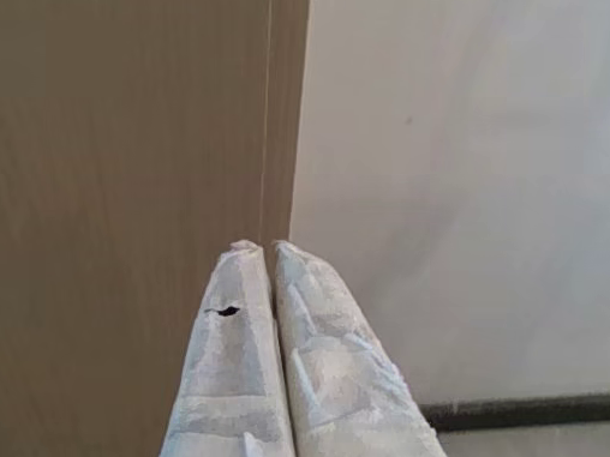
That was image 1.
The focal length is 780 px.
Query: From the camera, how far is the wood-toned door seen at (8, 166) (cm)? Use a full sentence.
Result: From where the picture was taken, the wood-toned door seen at (8, 166) is about 32.1 centimeters away.
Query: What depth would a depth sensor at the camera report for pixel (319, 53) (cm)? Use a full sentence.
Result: The range from the camera to pixel (319, 53) is 49.5 centimeters.
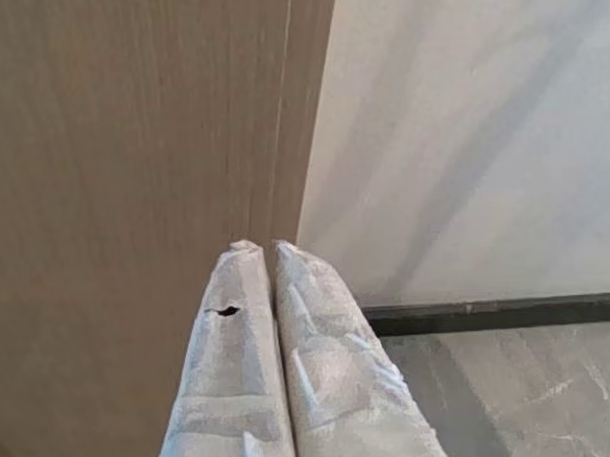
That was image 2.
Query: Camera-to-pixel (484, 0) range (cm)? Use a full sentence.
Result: Looking through the camera, pixel (484, 0) is about 46.3 centimeters away.
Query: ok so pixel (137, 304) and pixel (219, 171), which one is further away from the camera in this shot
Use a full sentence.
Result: Of the two, pixel (137, 304) and pixel (219, 171), the farther is pixel (137, 304).
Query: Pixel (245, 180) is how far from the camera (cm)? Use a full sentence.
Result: Looking through the camera, pixel (245, 180) is about 30.5 centimeters away.
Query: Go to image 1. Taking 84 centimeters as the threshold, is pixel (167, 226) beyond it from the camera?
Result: no
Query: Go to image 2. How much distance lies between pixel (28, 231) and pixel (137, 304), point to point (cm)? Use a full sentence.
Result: Taking depth into account, pixel (28, 231) and pixel (137, 304) are 7.9 centimeters apart.
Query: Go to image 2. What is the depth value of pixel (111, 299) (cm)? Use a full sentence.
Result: Pixel (111, 299) appears at a camera distance of 36.8 centimeters.
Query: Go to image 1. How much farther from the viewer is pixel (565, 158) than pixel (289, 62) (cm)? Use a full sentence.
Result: Pixel (565, 158) is farther from the camera than pixel (289, 62) by 28.0 centimeters.
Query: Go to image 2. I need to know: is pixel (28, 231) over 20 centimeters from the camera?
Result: yes
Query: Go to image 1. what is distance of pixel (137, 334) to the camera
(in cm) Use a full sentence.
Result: From where the picture was taken, pixel (137, 334) is about 41.8 centimeters away.
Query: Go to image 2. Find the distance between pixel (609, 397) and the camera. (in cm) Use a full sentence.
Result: The estimated depth of pixel (609, 397) from the camera is 80.2 centimeters.
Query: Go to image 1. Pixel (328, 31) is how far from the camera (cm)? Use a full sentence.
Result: The estimated depth of pixel (328, 31) from the camera is 48.5 centimeters.
